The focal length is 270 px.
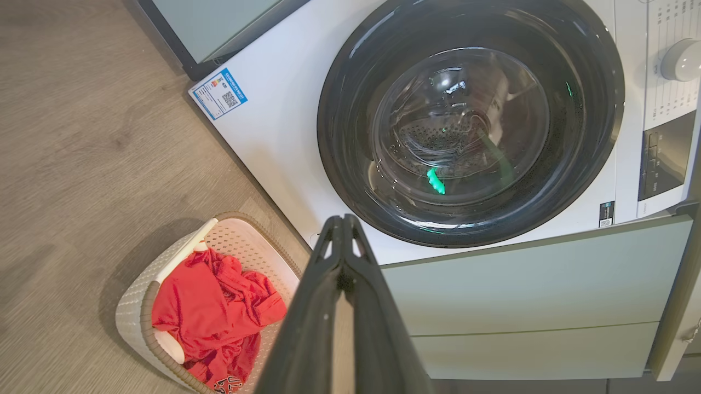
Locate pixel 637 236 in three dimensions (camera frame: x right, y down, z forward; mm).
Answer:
(588, 98, 520)

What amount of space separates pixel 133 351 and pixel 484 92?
66.5 cm

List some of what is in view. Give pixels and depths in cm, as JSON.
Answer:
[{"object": "basket", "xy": [131, 311], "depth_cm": 31.8}]

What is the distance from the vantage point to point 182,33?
48.5cm

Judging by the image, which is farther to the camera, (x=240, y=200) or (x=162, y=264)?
(x=240, y=200)

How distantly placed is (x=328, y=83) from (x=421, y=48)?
151mm

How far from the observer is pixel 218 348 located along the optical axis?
1.438 feet

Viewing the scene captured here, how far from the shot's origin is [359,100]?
1.489ft

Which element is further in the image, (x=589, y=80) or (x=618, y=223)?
(x=618, y=223)

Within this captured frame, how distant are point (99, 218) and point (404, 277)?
27.09 inches

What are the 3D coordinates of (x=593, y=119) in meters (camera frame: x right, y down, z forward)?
(0.354, -0.102, 0.377)

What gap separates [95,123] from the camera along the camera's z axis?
1.362 feet

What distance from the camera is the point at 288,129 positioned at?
1.766 feet

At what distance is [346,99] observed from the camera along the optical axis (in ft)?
1.467

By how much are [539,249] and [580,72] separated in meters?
0.407

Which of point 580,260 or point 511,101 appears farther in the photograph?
point 580,260

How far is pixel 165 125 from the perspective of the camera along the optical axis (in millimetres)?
518

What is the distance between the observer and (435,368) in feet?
3.756
